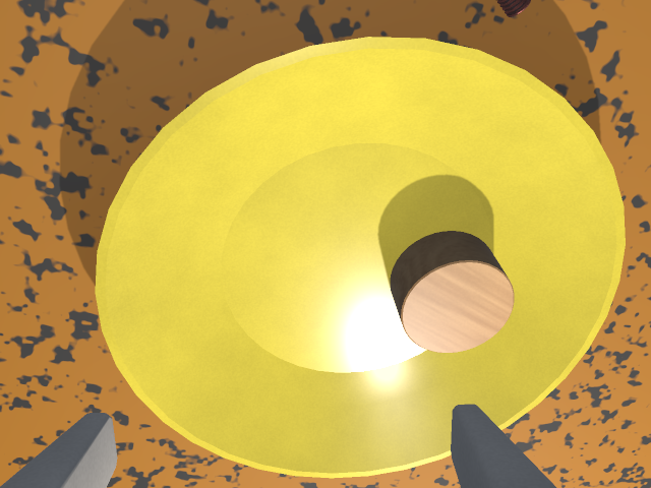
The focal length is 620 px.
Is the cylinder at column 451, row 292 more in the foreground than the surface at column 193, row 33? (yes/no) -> no
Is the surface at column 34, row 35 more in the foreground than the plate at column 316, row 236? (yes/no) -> yes
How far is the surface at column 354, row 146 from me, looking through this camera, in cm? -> approximately 20.0 cm
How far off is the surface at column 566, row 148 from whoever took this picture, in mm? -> approximately 189 mm
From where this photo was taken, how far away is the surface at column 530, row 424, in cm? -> approximately 28.6 cm
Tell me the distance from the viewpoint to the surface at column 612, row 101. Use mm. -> approximately 206 mm
